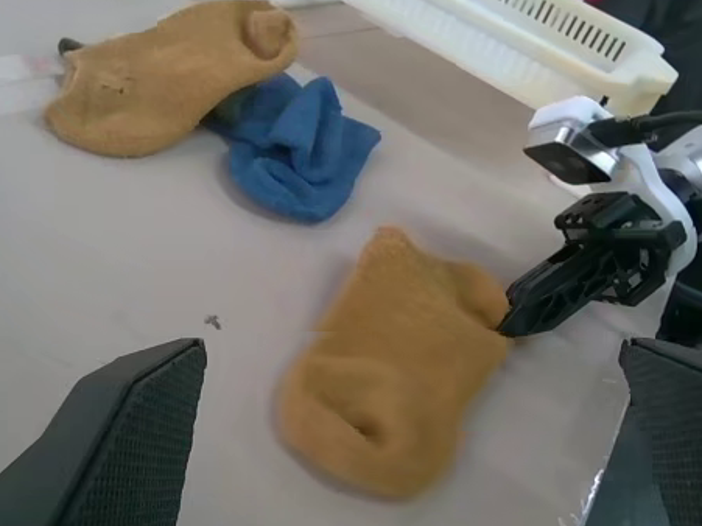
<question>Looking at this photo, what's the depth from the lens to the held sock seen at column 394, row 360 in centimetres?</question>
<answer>Roughly 27.1 cm</answer>
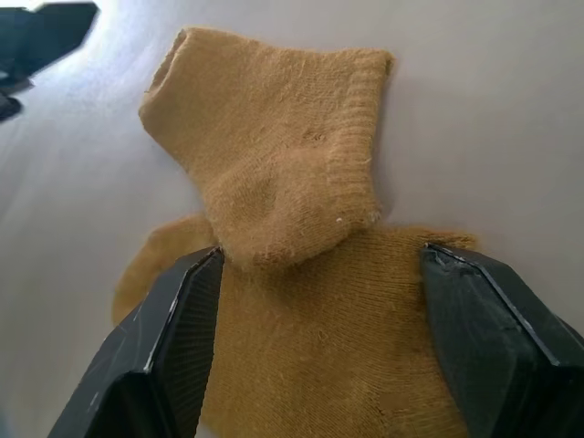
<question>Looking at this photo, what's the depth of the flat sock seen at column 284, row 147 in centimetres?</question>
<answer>Roughly 12.3 cm</answer>
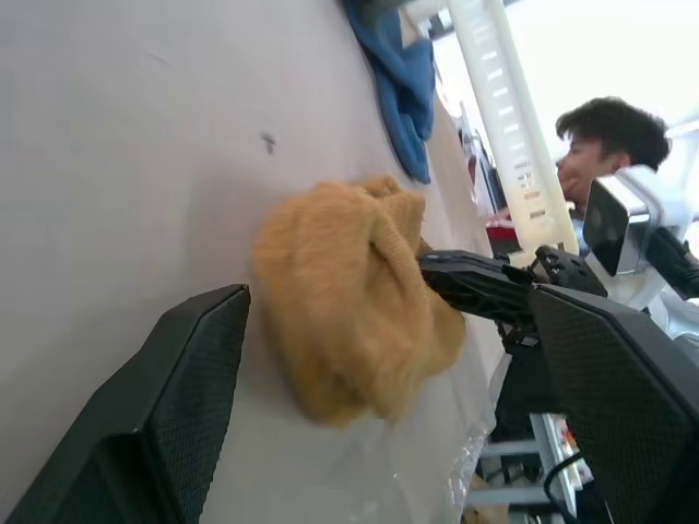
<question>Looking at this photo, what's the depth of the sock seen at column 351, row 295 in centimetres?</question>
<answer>Roughly 10.6 cm</answer>
